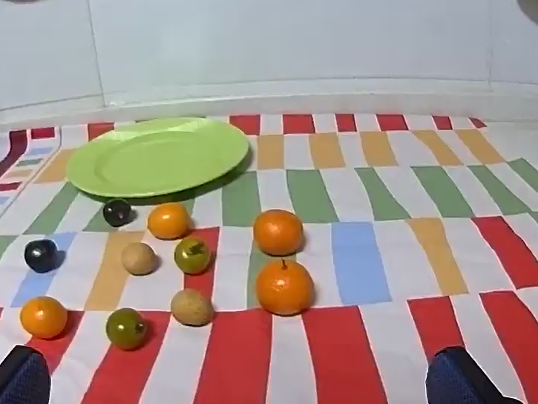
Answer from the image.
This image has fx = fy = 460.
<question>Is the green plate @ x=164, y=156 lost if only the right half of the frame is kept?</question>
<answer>Yes</answer>
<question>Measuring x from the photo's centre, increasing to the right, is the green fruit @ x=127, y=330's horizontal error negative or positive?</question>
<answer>Negative</answer>
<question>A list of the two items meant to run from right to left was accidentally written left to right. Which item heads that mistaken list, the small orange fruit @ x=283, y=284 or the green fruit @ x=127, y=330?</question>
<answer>The green fruit</answer>
